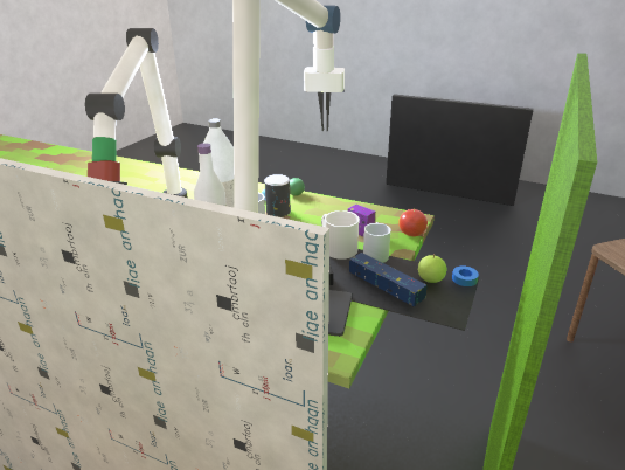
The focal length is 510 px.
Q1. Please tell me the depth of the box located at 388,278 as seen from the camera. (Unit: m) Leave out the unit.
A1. 1.16

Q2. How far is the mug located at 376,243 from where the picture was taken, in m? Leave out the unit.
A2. 1.26

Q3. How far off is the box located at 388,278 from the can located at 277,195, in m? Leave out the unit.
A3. 0.46

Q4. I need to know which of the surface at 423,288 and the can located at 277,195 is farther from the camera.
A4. can located at 277,195

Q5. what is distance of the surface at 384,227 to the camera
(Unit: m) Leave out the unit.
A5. 1.30

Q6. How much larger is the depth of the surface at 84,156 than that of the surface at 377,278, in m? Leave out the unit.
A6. 0.77

